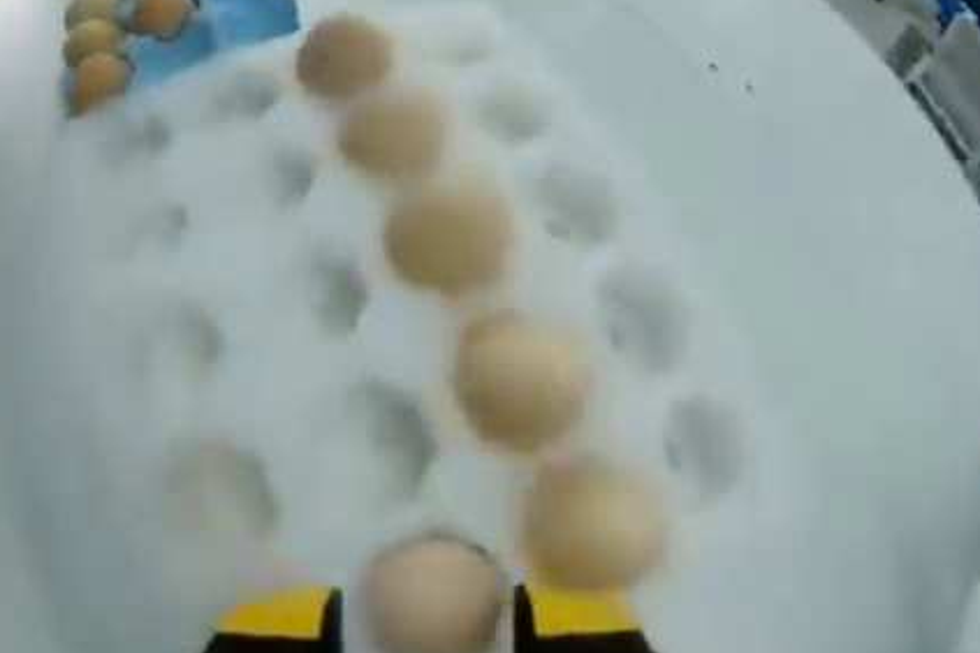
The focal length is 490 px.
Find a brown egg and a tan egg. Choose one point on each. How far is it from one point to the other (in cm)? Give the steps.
Brown egg: pixel (522, 369), depth ≈ 13.8 cm
Tan egg: pixel (594, 529), depth ≈ 12.7 cm
Gap in the image plane ≈ 5.0 cm
Depth gap = 13.8 - 12.7 = 1.1 cm
Total distance = sqrt(gap in the image plane^2 + depth gap^2) = sqrt(5.0^2 + 1.1^2) = 5.1 cm
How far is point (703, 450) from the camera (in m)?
0.169
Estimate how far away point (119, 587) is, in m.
0.138
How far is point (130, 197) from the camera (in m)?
0.161
